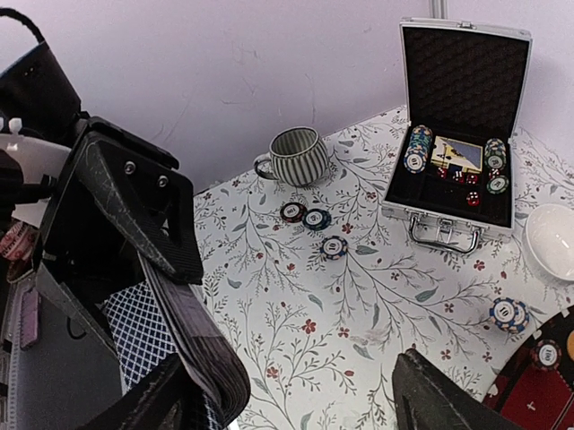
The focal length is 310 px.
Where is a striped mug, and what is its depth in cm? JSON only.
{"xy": [296, 158], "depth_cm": 48.8}
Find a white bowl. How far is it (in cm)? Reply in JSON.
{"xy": [552, 237], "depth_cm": 31.7}
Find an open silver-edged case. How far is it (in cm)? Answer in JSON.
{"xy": [456, 134], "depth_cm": 48.9}
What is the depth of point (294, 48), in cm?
54.0
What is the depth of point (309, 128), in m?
0.52
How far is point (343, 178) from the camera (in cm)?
53.6
